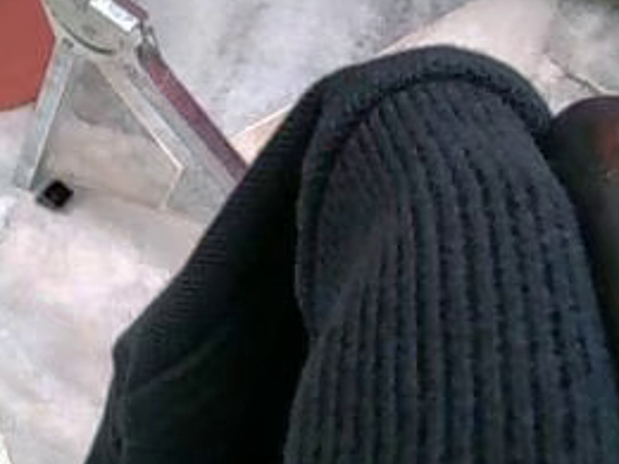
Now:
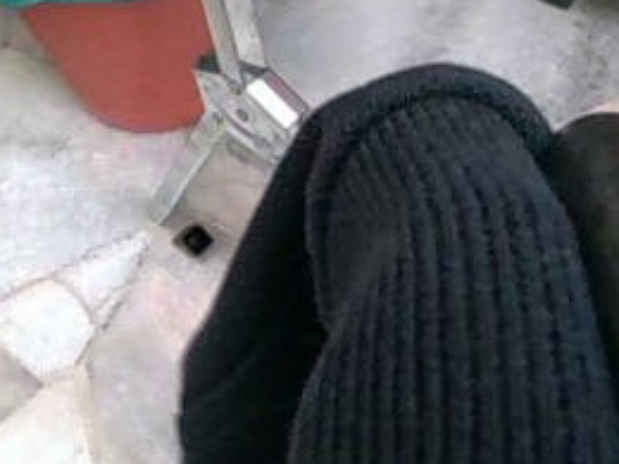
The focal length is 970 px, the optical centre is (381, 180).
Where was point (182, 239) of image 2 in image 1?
[44, 196]
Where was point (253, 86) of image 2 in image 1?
[96, 0]
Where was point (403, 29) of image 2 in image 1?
out of view
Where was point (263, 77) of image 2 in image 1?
out of view
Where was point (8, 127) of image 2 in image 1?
out of view
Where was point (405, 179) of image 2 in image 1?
on the gripper
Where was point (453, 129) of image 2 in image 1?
on the gripper
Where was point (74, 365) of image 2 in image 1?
out of view
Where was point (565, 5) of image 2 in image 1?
out of view
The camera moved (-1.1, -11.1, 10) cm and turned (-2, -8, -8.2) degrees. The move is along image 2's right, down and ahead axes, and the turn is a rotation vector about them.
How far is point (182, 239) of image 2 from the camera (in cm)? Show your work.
Match in image 1: (44, 196)
Lens distortion: small
Without the rotation = (44, 196) rotated by (2, 8, 8.2) degrees = (193, 125)
Disparity in y = 125 - 239 = -114 px
Pixels from centre = 125 - 180 = -55 px
Depth = (focal length · move down - pixels from centre · move ahead) / disparity = (970 · (-11.1) - (-55) · 10) / (-114) = (-10767 - (-550)) / (-114) = -10217 / (-114) = 89.6 cm
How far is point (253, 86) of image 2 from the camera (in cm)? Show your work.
Match in image 1: (96, 0)
Lens distortion: small
Without the rotation = (96, 0) rotated by (2, 8, 8.2) degrees = (266, -58)
Disparity in y = -58 - 86 = -144 px
Pixels from centre = -58 - 180 = -238 px
Depth = (focal length · move down - pixels from centre · move ahead) / disparity = (970 · (-11.1) - (-238) · 10) / (-144) = (-10767 - (-2380)) / (-144) = -8387 / (-144) = 58.2 cm
